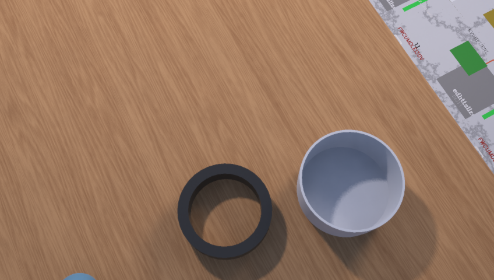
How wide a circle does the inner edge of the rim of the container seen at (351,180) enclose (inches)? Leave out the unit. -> 4.0
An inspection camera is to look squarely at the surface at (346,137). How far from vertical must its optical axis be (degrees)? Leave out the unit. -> 89
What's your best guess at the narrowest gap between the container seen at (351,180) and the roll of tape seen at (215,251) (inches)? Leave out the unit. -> 1.2
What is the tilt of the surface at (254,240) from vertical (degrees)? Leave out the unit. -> 90
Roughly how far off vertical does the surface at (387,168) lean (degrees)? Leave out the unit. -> 3
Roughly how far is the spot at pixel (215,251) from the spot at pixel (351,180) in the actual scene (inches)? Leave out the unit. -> 6.6
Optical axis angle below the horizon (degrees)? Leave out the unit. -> 71
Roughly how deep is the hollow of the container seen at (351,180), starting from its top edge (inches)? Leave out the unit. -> 1.8
